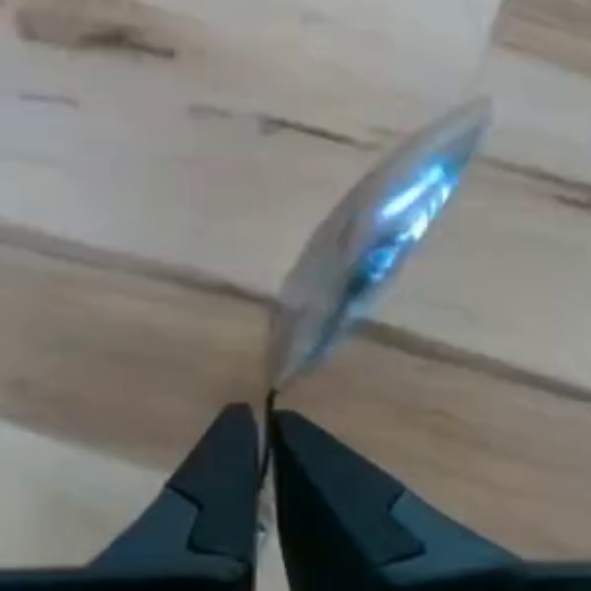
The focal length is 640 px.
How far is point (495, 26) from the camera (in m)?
0.11
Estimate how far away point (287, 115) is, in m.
0.12
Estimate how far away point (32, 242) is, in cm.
12.5
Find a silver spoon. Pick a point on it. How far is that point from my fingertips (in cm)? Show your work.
Where the fingertips would meet: at (280, 432), depth: about 10.9 cm
Silver spoon: at (382, 234), depth: about 12.1 cm
Ahead = object depth - fingertip depth = 12.1 - 10.9 = 1.2 cm
Right of the fingertips: about 2.0 cm
Down from the fingertips: about -3.5 cm
Total distance = sqrt(ahead^2 + right^2 + down^2) = sqrt(1.2^2 + 2.0^2 + (-3.5)^2) = 4.2 cm
